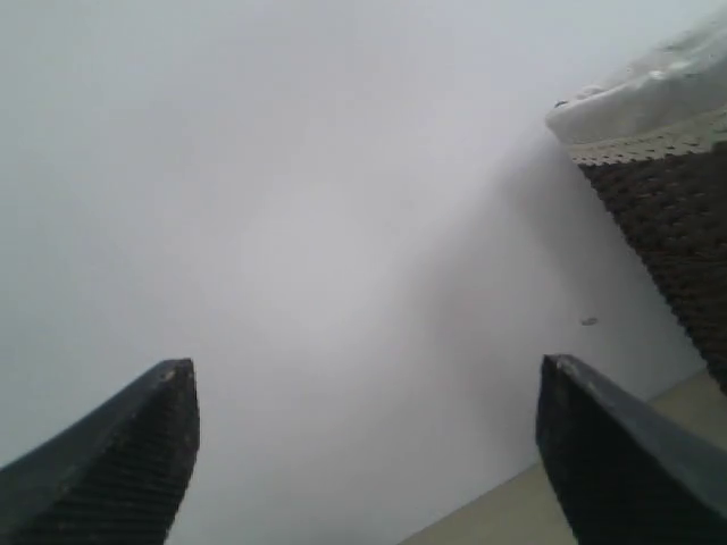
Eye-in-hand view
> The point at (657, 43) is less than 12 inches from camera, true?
nope
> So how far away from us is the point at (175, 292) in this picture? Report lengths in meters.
approx. 0.646 meters
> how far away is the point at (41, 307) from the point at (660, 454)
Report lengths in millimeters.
approx. 702 millimeters
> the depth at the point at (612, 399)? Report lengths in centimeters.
approx. 9.5 centimeters
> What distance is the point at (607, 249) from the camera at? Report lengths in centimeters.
approx. 63.6 centimeters
